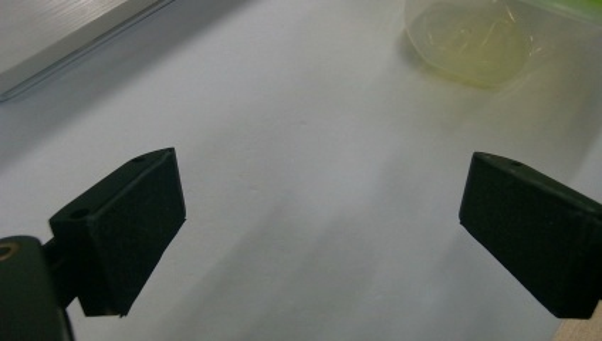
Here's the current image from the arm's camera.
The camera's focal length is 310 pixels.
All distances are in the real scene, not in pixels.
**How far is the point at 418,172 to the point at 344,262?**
54mm

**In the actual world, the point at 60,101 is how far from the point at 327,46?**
156mm

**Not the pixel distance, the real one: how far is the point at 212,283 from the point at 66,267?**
71mm

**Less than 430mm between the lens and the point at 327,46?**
yes

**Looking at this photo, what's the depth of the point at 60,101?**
173mm

